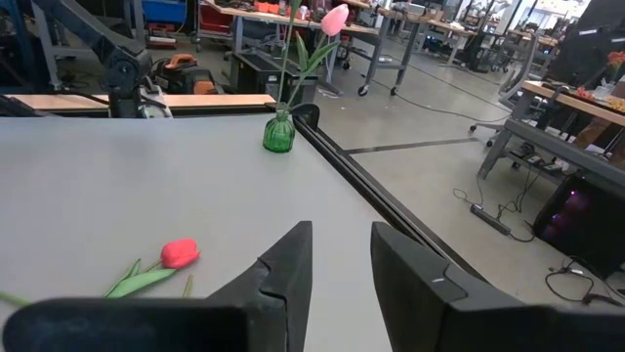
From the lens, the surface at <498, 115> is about 4.4 m away.
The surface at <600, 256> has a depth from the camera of 1.9 m.
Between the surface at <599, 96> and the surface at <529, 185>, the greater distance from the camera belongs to the surface at <529, 185>.
